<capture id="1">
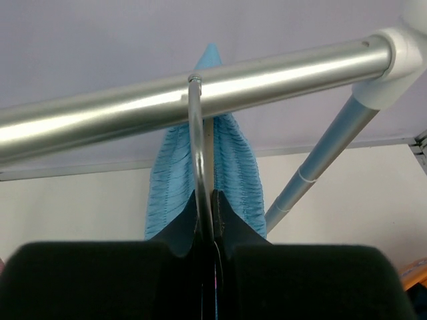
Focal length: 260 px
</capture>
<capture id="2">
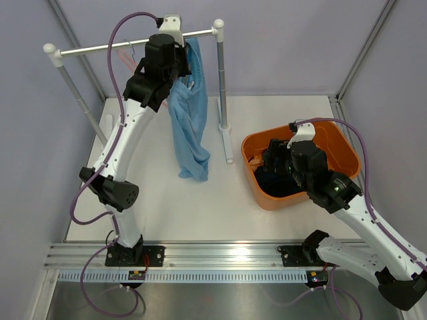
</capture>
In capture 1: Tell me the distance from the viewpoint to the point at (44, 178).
59.3 centimeters
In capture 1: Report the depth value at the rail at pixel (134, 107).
9.3 centimeters
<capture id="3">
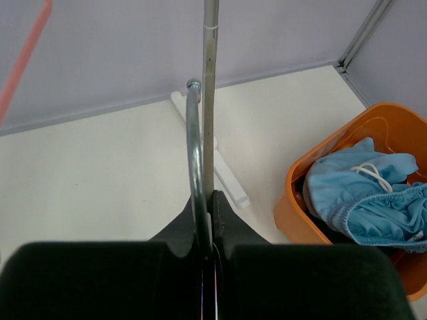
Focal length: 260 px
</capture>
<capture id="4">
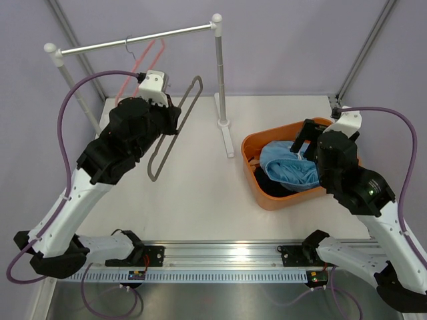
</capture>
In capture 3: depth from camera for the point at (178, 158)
64.6 centimeters
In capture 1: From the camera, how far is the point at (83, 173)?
60.7 centimeters
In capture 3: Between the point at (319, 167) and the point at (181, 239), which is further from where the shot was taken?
the point at (319, 167)
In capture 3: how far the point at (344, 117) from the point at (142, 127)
57.9 centimeters
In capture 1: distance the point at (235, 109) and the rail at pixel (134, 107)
4.0 centimeters
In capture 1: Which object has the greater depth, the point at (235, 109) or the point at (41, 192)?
the point at (41, 192)
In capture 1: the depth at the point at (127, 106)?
9.2 centimeters
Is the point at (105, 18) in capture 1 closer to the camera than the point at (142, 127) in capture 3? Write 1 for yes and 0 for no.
1
